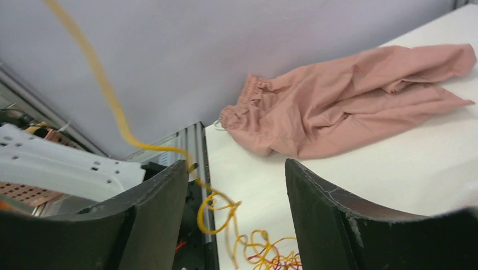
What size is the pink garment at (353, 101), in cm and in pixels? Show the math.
True size ≈ 41.0 cm
Edges: (226, 129), (437, 84)
Apparent size = sqrt((437 - 226)^2 + (129 - 84)^2) = 216 px
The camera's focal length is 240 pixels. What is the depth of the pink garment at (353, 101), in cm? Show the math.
Distance = focal length * true size / apparent size = 240 * 41.0 / 216 = 45.6 cm
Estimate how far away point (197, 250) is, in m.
0.415
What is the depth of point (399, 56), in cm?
45.6
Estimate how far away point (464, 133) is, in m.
0.369
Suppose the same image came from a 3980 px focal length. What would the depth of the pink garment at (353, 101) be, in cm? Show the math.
Distance = focal length * true size / apparent size = 3980 * 41.0 / 216 = 755.5 cm
